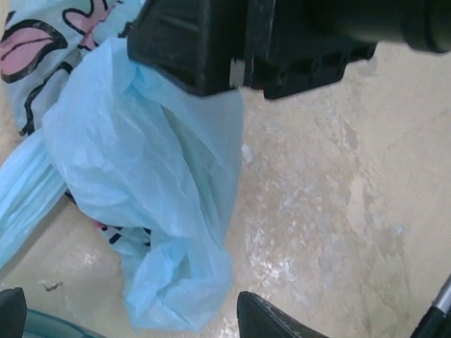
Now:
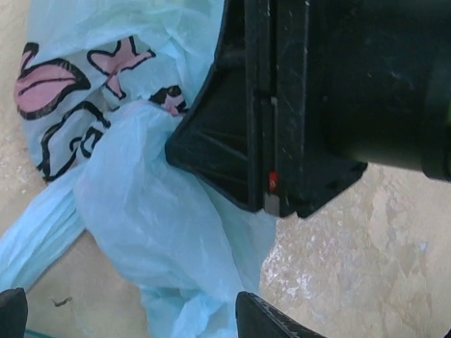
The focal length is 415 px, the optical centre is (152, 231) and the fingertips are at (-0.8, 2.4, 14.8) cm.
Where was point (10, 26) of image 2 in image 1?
[0, 26]
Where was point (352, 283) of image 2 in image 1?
[332, 266]
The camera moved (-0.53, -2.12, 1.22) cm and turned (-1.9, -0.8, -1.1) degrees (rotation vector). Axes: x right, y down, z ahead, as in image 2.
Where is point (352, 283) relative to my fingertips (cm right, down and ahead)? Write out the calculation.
In image 1: (332, 266)
Lens distortion: small
Corrected for the turn = (332, 266) rotated by (1.9, 0.8, 1.1) degrees = (338, 256)
Parallax in y = 256 − 283 = -27 px
Pixels from centre = 256 − 231 = 25 px
Depth = (focal length × move down − pixels from centre × move ahead) / parallax = (415 × (-2.12) − 25 × 1.22) / (-27) = (-879.8 − 30.5) / (-27) = -910.3 / (-27) = 33.7 cm
Right of the camera ≈ 16.4 cm
Down from the camera ≈ 4.2 cm
From the fingertips = (right, down, depth) − fingertips = (16.4, 4.2, 33.7) − (-0.8, 2.4, 14.8) = (17.2, 1.8, 18.9) cm
Between the fingers? no
